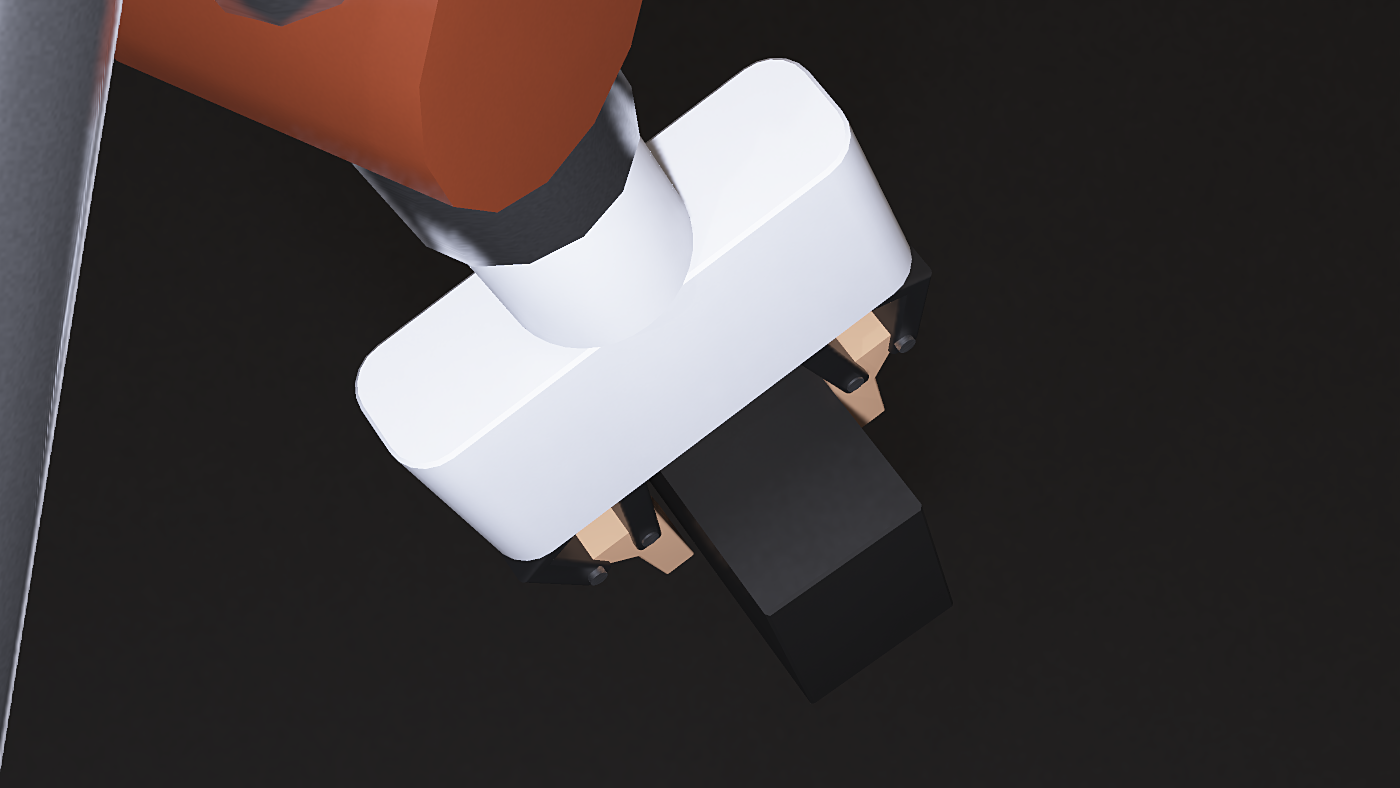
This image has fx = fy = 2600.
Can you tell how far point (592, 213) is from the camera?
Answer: 46.4 centimetres
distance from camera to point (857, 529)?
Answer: 59.3 centimetres
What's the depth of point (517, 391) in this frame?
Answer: 51.8 centimetres
